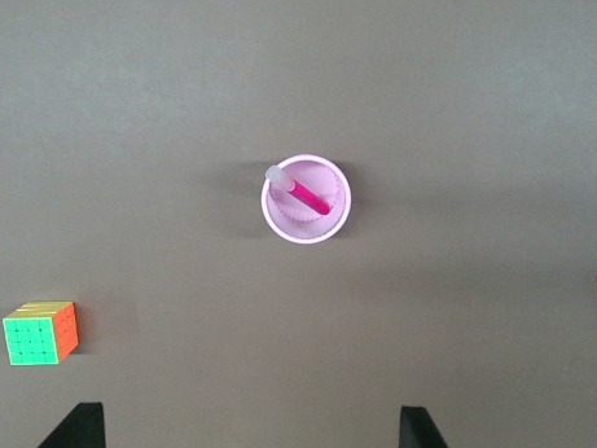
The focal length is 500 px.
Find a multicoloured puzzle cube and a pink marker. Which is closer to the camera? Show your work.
Multicoloured puzzle cube: at (39, 332), depth ≈ 58.2 cm
Pink marker: at (275, 175), depth ≈ 49.2 cm
Comparison: 49.2 < 58.2
Answer: pink marker
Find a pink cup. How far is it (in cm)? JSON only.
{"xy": [319, 176], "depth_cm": 58.3}
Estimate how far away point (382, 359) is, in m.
0.642
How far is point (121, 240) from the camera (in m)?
0.616
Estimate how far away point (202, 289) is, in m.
0.628
